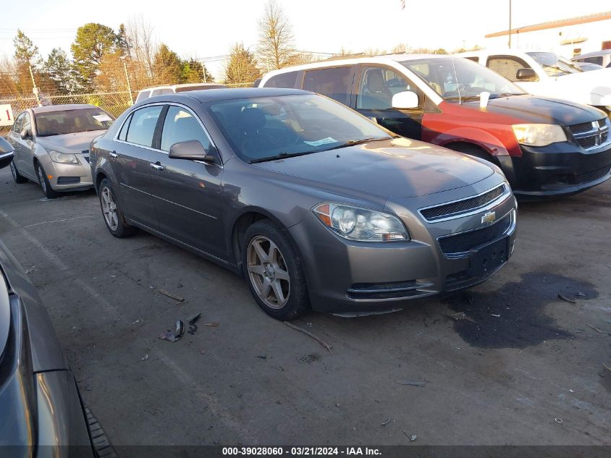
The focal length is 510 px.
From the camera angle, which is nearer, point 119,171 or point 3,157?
point 3,157

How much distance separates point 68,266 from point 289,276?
2.96 metres

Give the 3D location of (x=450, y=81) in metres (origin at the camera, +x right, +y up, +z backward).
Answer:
(1.87, 1.91, -6.58)

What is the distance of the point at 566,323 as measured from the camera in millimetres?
3441

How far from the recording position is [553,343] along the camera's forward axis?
322 cm

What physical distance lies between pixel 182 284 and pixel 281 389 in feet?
6.34

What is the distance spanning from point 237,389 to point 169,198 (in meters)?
2.23

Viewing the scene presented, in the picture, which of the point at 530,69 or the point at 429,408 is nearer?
the point at 429,408

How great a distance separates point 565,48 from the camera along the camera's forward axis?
45454mm

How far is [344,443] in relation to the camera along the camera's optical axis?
2.50 m

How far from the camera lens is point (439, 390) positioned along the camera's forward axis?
284 cm

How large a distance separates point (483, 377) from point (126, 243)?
14.3 ft

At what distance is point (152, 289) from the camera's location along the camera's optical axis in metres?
4.54

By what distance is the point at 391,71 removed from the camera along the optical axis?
21.5 ft

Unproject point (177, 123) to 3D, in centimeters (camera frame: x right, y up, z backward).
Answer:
(-117, 96, -465)

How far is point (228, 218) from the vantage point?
3961mm

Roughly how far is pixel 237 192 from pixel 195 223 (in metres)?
0.75

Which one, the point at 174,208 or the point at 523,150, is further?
the point at 523,150

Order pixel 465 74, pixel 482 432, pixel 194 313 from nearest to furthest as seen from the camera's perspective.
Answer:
pixel 482 432 < pixel 194 313 < pixel 465 74

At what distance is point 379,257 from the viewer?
3.17 meters

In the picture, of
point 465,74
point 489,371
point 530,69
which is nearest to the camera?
point 489,371

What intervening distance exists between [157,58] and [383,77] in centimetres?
2984

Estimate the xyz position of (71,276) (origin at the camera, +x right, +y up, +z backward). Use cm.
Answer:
(-230, -47, -500)
